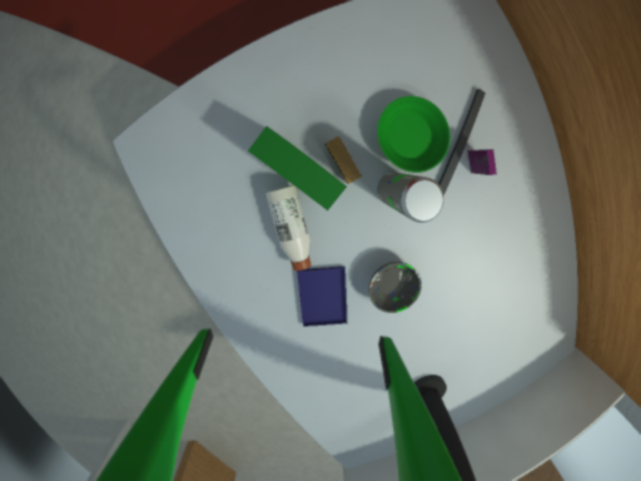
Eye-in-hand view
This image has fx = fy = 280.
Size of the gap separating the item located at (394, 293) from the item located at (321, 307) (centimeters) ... 3.7 cm
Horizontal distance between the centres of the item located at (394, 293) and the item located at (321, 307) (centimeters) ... 11.8 cm
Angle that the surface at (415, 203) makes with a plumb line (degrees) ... 90 deg
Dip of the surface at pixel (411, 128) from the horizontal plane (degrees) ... 0 deg
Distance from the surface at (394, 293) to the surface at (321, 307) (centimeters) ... 13.0 cm
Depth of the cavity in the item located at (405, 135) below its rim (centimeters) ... 2.4 cm
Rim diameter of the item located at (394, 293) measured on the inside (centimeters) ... 8.2 cm
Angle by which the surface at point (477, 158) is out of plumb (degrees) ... 0 deg
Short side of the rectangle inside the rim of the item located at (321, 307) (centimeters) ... 7.4 cm
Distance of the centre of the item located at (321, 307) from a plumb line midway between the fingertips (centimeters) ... 14.8 cm
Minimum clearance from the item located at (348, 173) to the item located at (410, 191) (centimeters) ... 3.0 cm
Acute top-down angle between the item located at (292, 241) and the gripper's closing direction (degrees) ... 75 deg
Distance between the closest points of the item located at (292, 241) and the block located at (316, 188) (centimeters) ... 0.7 cm
